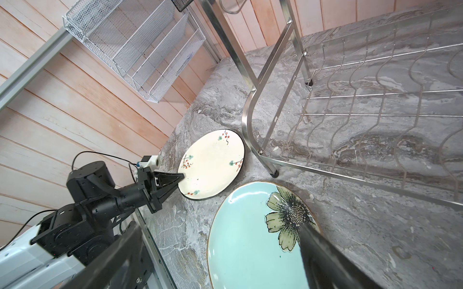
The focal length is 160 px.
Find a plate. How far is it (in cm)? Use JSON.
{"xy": [211, 163], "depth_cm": 44.7}
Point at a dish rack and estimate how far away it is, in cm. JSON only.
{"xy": [135, 33], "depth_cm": 54.5}
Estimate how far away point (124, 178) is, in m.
0.71
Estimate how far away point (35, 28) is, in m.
0.48
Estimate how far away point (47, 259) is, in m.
0.30
